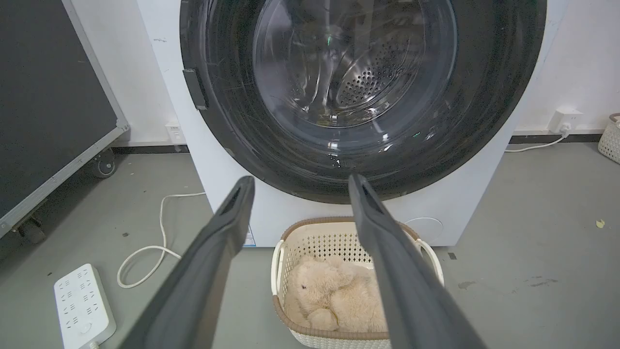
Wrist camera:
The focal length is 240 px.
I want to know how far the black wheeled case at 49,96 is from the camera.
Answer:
73.1 cm
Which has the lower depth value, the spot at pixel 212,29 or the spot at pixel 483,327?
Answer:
the spot at pixel 212,29
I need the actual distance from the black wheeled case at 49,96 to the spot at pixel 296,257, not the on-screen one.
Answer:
95.5 cm
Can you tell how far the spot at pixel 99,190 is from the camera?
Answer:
95.7 cm
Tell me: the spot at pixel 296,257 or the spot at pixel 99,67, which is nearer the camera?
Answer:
the spot at pixel 296,257
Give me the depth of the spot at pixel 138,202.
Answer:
87.6 cm
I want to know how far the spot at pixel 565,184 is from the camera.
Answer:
79.6 cm
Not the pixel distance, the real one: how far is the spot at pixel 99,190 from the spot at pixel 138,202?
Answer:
24.8 cm
